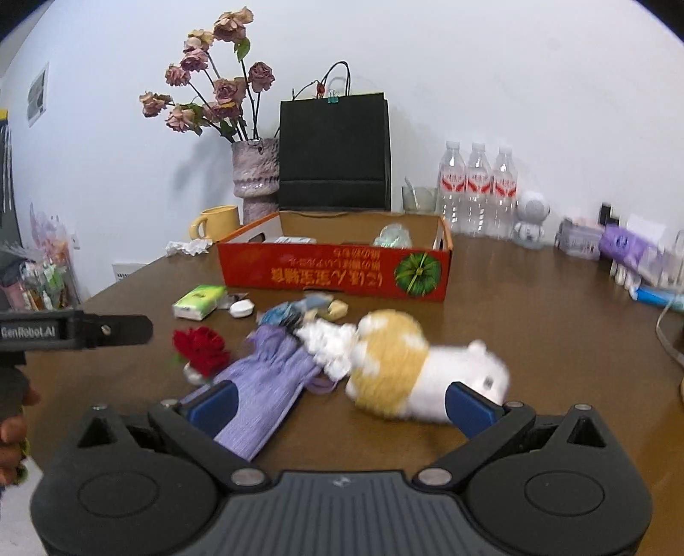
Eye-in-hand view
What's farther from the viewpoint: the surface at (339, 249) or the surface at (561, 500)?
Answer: surface at (339, 249)
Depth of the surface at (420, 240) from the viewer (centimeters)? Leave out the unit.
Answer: 58.1
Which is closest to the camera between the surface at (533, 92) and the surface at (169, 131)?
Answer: surface at (533, 92)
